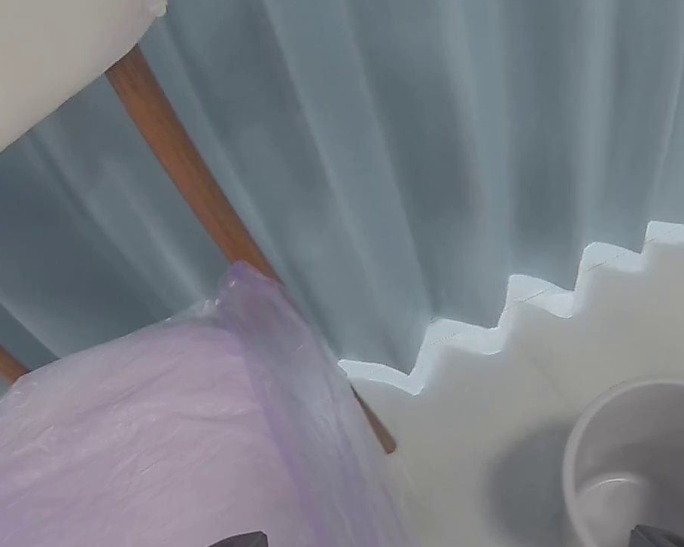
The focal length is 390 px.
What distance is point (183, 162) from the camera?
0.284 metres

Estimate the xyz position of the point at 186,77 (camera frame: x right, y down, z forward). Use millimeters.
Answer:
(-180, -222, 429)

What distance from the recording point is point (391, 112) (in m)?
0.487

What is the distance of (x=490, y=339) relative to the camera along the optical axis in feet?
2.326

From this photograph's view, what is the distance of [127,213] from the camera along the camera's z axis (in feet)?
1.476

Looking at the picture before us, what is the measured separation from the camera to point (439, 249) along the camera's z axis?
2.015ft

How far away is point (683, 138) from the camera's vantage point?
0.581 meters

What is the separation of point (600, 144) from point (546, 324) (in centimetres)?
35.7

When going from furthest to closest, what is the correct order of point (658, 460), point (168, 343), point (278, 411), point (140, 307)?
1. point (140, 307)
2. point (658, 460)
3. point (168, 343)
4. point (278, 411)

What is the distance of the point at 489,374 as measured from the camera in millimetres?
651

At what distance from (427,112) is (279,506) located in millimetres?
454

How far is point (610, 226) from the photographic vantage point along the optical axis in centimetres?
69.6

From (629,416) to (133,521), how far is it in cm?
45.9

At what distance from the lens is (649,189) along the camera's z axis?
60.7cm

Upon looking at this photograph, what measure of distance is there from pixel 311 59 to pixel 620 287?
0.711 meters

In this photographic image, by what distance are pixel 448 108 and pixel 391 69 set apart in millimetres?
81

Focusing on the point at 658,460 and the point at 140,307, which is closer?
the point at 658,460

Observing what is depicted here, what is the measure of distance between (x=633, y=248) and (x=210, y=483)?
0.886 m

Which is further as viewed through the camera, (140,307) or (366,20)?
(140,307)

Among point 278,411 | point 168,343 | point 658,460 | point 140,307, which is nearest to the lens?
point 278,411

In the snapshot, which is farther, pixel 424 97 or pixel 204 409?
pixel 424 97

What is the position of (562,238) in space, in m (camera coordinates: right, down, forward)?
(0.389, -0.076, 0.631)

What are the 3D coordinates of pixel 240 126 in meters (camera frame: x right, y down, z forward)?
(-0.121, -0.171, 0.458)
